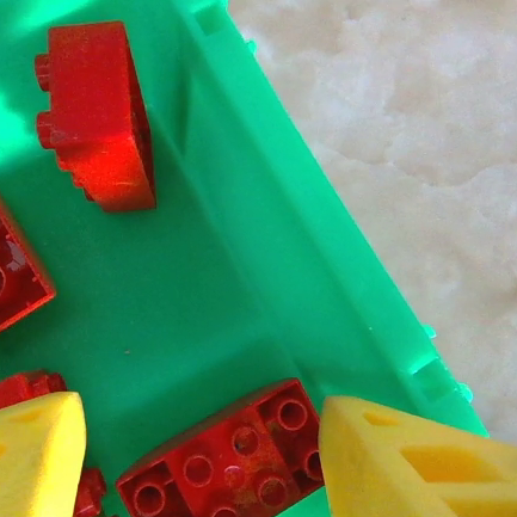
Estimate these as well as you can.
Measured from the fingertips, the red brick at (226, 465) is 6 centimetres away.
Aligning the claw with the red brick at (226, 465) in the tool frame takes 1 centimetre right and 5 centimetres down.
